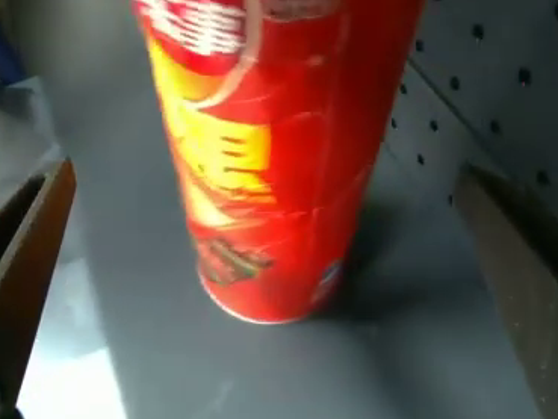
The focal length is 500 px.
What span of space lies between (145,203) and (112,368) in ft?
0.280

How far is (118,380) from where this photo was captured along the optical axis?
0.694 feet

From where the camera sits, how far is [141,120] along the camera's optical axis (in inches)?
11.30

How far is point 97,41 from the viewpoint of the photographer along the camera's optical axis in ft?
1.049

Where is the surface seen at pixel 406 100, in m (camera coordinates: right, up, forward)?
(0.061, 0.054, 0.247)

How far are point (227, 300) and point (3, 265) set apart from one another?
134 millimetres

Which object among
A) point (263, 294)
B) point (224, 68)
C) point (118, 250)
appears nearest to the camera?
point (224, 68)

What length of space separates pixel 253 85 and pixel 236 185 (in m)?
0.036

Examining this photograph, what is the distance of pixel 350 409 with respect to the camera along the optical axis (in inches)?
8.12

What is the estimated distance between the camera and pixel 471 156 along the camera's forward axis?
21.6 centimetres

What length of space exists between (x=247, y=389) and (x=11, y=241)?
0.144m

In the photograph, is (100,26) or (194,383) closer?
(194,383)

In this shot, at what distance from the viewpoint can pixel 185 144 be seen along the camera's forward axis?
0.404ft

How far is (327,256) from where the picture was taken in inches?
6.76

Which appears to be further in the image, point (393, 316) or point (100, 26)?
point (100, 26)

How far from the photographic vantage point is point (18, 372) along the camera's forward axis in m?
0.087

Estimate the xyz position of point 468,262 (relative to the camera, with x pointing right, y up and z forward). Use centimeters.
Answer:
(8.6, -2.4, 23.7)

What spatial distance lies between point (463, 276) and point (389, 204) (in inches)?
1.92

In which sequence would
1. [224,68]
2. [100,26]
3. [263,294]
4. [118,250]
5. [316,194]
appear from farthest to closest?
[100,26] → [118,250] → [263,294] → [316,194] → [224,68]

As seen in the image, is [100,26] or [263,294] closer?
[263,294]

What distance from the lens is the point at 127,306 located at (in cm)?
22.8

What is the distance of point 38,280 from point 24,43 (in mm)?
286

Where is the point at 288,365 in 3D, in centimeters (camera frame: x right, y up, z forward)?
(0.3, -6.6, 21.5)
